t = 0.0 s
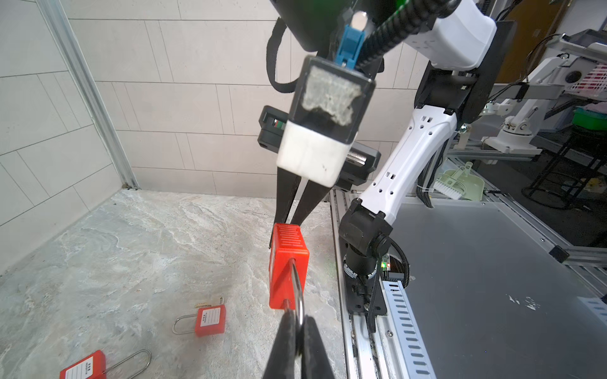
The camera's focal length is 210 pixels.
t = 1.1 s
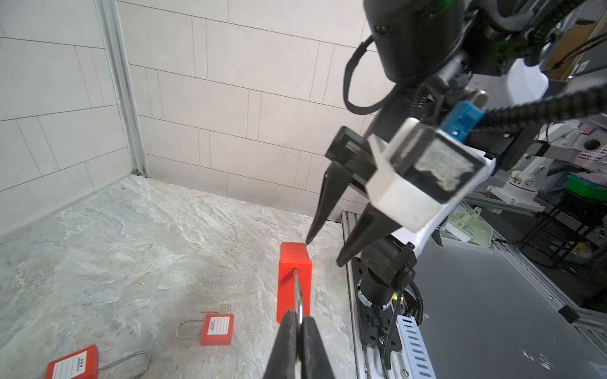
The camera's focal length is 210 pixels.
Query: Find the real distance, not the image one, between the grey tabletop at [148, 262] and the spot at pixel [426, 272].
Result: 65.6cm
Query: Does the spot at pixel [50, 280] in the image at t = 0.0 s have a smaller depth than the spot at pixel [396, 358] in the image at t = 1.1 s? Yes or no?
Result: no
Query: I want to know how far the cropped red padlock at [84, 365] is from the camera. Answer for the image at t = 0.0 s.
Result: 30.9cm
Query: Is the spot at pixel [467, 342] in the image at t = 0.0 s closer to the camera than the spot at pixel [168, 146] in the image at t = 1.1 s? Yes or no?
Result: yes
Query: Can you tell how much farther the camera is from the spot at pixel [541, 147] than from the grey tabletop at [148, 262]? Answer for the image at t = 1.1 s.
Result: 10.3cm
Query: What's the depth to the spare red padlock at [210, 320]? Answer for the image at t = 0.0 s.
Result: 36.5cm
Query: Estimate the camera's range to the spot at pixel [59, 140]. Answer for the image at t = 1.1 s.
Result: 52.0cm
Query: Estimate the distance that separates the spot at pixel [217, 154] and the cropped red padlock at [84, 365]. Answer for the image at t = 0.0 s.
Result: 54.9cm
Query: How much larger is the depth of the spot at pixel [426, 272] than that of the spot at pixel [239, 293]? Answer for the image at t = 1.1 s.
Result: 12.7cm
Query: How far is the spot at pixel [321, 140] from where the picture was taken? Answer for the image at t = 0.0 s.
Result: 9.6cm
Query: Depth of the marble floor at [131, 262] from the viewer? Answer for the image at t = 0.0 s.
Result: 48.6cm
